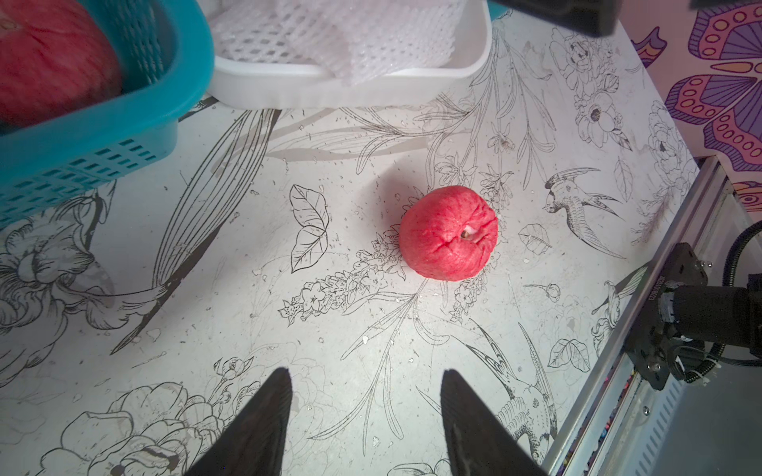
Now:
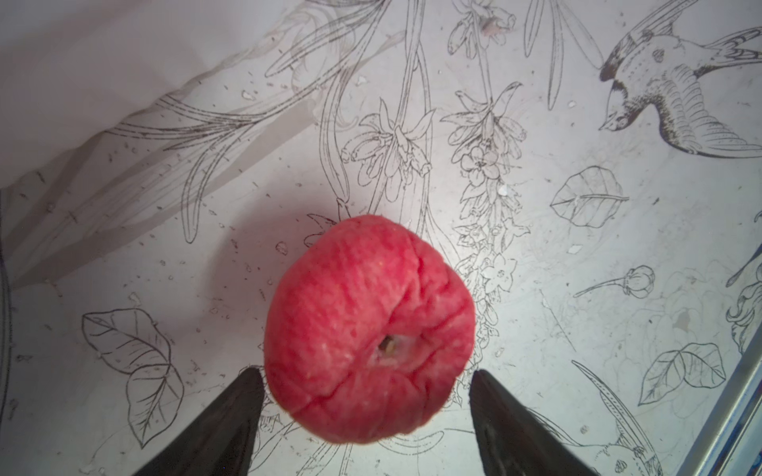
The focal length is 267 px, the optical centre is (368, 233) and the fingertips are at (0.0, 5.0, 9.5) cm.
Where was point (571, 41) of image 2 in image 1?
[535, 166]
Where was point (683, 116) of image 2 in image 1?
[576, 219]
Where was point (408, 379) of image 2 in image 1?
[476, 244]
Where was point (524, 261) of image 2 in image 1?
[503, 256]
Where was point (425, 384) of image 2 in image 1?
[482, 247]
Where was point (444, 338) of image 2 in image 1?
[488, 230]
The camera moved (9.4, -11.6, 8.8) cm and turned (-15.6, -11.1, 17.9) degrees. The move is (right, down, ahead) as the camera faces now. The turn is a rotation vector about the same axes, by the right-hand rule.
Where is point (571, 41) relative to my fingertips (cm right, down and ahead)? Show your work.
Same point in image 1: (535, 166)
Lens distortion: small
Corrected for the turn = (535, 166) rotated by (15.6, 11.1, -17.9) degrees = (600, -17)
Parallax in y = -17 - 41 = -58 px
Pixels from centre = -17 - 233 = -250 px
Depth = (focal length · move down - pixels from centre · move ahead) / parallax = (267 · (-11.6) - (-250) · 8.8) / (-58) = (-3097.2 - (-2200)) / (-58) = -897.2 / (-58) = 15.5 cm
Right of the camera ≈ 11.9 cm
Down from the camera ≈ -10.5 cm
Offset = (right, down, depth) - fingertips = (11.9, -10.5, 15.5) - (0.0, 5.0, 9.5) = (11.9, -15.5, 6.0) cm
Between the fingers? no
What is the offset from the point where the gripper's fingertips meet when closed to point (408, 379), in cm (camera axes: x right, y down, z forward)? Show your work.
Same point in image 1: (476, 244)
Lens distortion: small
Corrected for the turn = (476, 244) rotated by (15.6, 11.1, -17.9) degrees = (534, 120)
Parallax in y = 120 - 379 = -259 px
Pixels from centre = 120 - 233 = -113 px
Depth = (focal length · move down - pixels from centre · move ahead) / parallax = (267 · (-11.6) - (-113) · 8.8) / (-259) = (-3097.2 - (-994.4)) / (-259) = -2102.8 / (-259) = 8.1 cm
Right of the camera ≈ 1.2 cm
Down from the camera ≈ 4.2 cm
Offset = (right, down, depth) - fingertips = (1.2, 4.2, 8.1) - (0.0, 5.0, 9.5) = (1.2, -0.8, -1.4) cm
Between the fingers? maybe
